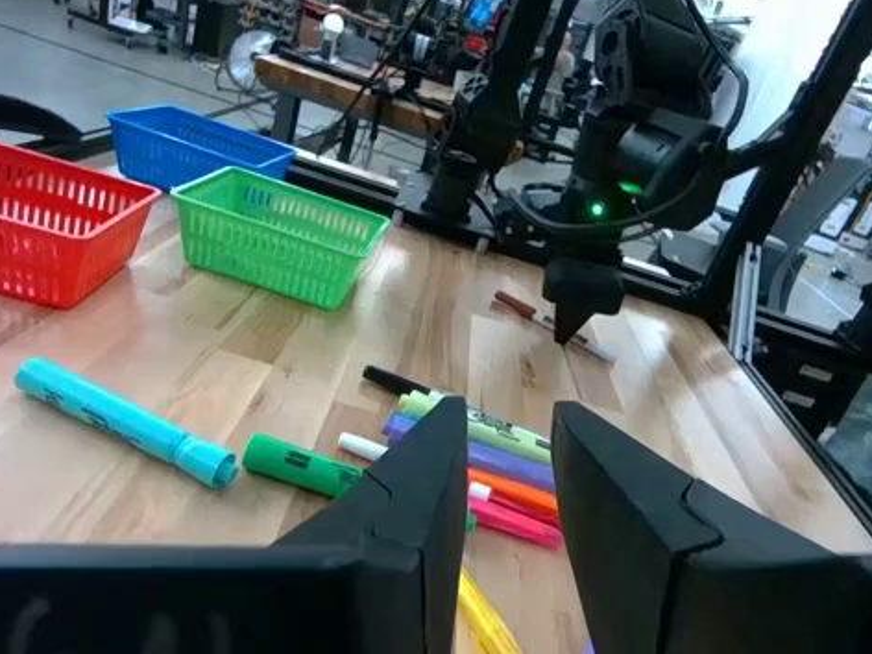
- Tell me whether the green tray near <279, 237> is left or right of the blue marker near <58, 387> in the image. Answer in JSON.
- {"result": "right"}
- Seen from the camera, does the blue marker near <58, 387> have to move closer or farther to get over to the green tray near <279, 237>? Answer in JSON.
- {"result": "farther"}
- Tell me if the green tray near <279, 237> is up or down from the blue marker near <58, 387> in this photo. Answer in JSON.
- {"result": "up"}
